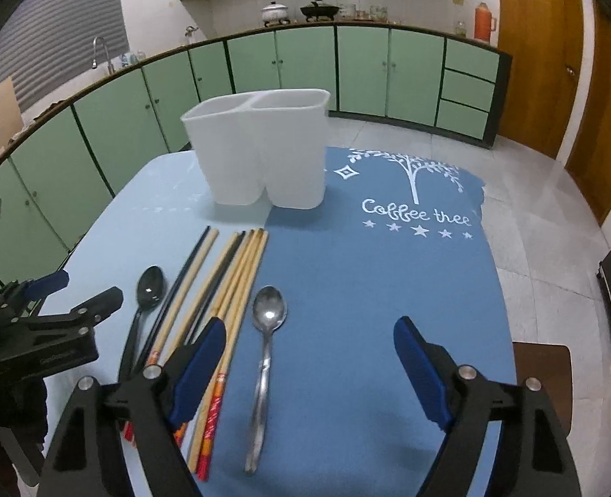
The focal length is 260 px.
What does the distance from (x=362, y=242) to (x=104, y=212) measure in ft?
1.40

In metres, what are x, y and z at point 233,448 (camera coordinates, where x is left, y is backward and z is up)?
(0.052, -0.137, -0.142)

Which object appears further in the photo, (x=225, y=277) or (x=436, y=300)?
(x=225, y=277)

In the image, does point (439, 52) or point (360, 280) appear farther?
point (439, 52)

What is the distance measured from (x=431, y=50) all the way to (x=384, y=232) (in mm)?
1675

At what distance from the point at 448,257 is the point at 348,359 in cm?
14.7

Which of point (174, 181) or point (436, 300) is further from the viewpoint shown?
point (174, 181)

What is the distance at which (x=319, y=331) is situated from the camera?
19.8 cm

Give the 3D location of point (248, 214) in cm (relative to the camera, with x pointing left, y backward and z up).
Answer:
(6.7, -29.7, 4.0)

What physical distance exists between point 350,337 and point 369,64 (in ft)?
5.97

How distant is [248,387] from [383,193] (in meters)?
0.26

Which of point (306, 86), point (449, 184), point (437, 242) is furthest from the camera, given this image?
point (306, 86)

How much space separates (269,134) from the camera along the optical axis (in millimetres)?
228

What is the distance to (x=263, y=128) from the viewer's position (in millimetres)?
224

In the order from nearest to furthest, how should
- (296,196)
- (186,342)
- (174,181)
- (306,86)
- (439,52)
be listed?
(186,342) < (296,196) < (174,181) < (439,52) < (306,86)

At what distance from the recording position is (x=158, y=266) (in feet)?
0.84

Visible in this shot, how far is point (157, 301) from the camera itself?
0.22 m

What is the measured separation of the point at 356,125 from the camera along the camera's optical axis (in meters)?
1.65

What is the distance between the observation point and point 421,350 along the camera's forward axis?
0.08 meters

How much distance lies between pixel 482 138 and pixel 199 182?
1.89 metres

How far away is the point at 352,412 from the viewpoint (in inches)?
5.99

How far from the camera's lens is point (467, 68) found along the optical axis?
42.70 inches

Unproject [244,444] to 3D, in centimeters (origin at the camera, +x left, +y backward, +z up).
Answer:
(4.4, -13.9, -13.9)
